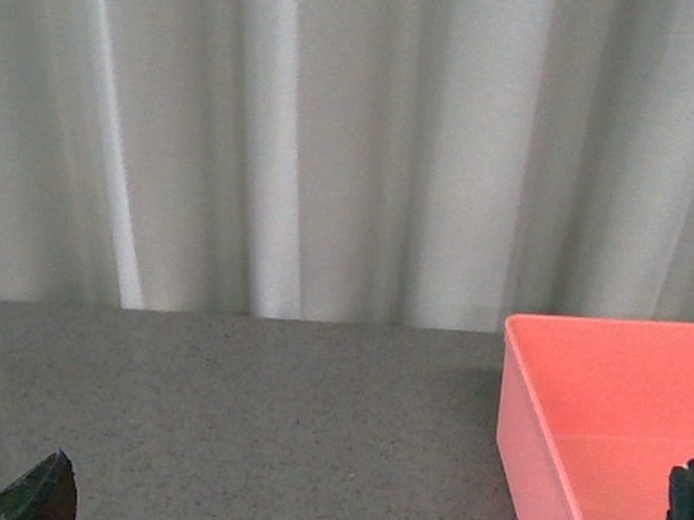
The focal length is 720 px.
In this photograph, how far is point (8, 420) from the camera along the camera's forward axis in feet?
1.80

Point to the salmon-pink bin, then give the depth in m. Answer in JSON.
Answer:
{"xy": [632, 495], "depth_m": 0.509}

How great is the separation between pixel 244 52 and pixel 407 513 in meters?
0.40

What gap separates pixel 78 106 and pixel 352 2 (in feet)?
0.89

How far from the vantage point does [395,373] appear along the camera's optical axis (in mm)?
635

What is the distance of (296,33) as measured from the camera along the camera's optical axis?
0.57 metres

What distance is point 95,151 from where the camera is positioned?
668mm

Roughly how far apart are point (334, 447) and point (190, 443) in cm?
11.0

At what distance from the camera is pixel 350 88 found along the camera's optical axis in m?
0.62

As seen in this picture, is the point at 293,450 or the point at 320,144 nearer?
the point at 293,450

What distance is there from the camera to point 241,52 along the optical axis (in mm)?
626

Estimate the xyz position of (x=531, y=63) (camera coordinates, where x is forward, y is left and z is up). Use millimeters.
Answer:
(595, -147, 156)

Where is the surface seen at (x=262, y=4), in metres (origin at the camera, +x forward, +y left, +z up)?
(0.589, 0.069, 0.205)

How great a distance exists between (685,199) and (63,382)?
22.01 inches

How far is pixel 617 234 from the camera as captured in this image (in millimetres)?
680

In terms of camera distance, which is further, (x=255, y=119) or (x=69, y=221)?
(x=69, y=221)

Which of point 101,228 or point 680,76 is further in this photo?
point 101,228

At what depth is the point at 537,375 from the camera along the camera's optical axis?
546mm
